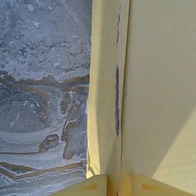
Camera distance of pixel <174, 107>? Tell me briefly.
The camera is separated from pixel <174, 107> by 0.095 meters.
Find the real distance, not the image one, between pixel <77, 126> and pixel <174, 107>. Use a full sentence.
Pixel <174, 107> lies at a distance from pixel <77, 126> of about 0.047 meters.
Estimate how far from the lens pixel <48, 15> is. Use a full sentence.
As far as I can tell, pixel <48, 15> is 0.104 meters from the camera.
What distance is pixel <76, 151> from the camera at? Use a full sentence.
Relative to the camera, pixel <76, 151> sits at a depth of 0.115 meters.
Camera distance of pixel <15, 65>? Tell me briefly.
From the lens, pixel <15, 65> is about 0.101 meters away.
From this vantage point, how far off is pixel <138, 91>? Tell me briefly.
Pixel <138, 91> lies at roughly 0.088 meters from the camera.
Camera distance of pixel <77, 126>? Use a full sentence.
From the viewpoint of this photo, pixel <77, 126> is 0.114 meters away.
Camera-to-pixel <6, 34> range? Tell me briefly.
Along the camera's viewing axis, pixel <6, 34> is 0.098 meters out.
